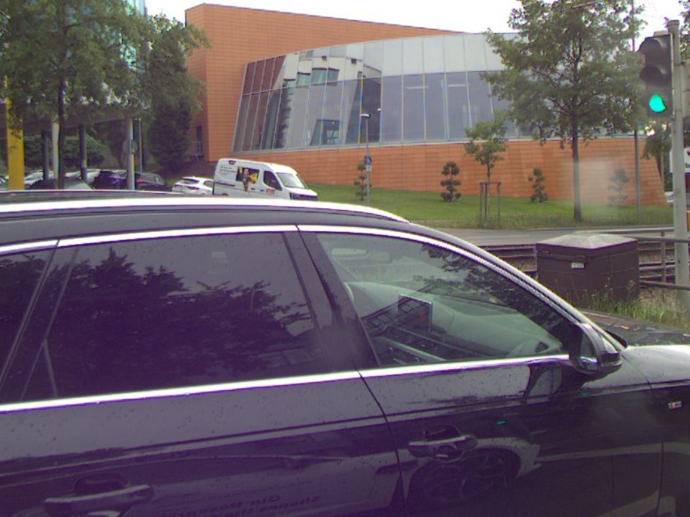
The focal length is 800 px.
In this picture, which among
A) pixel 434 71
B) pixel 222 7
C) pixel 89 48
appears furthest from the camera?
pixel 222 7

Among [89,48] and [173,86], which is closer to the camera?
[89,48]

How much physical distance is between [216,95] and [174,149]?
18.4 feet

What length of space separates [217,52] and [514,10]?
3067 cm

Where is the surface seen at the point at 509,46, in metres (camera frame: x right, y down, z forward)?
(7.75, -9.70, 37.83)

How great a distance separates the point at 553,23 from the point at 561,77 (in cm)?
326

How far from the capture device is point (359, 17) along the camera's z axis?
71619 mm

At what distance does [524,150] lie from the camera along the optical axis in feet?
176

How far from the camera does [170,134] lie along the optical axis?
2343 inches

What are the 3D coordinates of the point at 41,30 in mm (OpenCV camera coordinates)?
(-8615, -6196, 21458)

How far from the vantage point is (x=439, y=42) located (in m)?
54.4

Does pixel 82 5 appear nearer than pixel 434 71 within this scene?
Yes

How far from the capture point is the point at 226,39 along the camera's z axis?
62.3 metres

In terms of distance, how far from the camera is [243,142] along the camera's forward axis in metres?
64.2

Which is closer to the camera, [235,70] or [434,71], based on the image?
[434,71]

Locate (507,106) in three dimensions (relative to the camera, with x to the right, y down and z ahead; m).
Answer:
(7.36, -6.71, 36.65)

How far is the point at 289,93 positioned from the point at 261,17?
10.1 metres

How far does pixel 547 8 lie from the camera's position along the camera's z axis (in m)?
35.0

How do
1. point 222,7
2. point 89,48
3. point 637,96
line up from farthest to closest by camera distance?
1. point 222,7
2. point 89,48
3. point 637,96

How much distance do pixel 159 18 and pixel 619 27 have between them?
22023 mm

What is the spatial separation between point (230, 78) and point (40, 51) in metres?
42.2

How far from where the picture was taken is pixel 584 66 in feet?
121

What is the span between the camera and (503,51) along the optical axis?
37.9 metres
